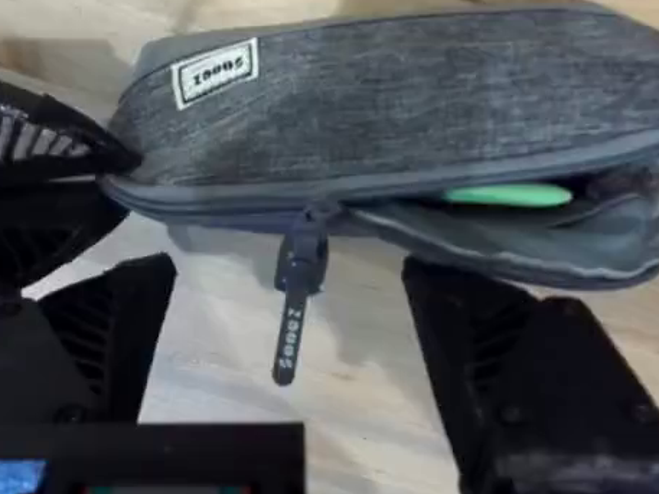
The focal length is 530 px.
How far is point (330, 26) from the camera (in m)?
0.202
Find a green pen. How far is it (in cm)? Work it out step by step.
Position in the image: (509, 196)
Edges: (441, 195), (571, 195)
Size in pixels = 571 − 441 = 130 px
Real size ≈ 5.4 cm
Depth = focal length × real size / size in pixels = 530 × 5.4 / 130 = 22.0 cm
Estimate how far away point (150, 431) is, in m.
0.098
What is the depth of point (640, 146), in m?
0.163
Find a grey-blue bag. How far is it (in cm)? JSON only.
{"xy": [439, 95], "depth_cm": 17.7}
